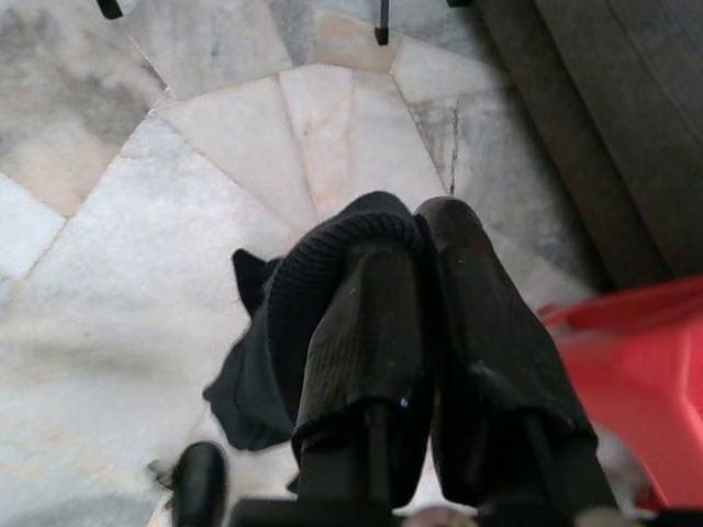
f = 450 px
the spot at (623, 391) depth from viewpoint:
33 centimetres
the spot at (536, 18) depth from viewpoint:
76 centimetres
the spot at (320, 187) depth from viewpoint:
80 centimetres
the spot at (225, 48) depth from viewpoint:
86 centimetres
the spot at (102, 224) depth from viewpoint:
70 centimetres
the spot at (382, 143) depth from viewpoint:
86 centimetres
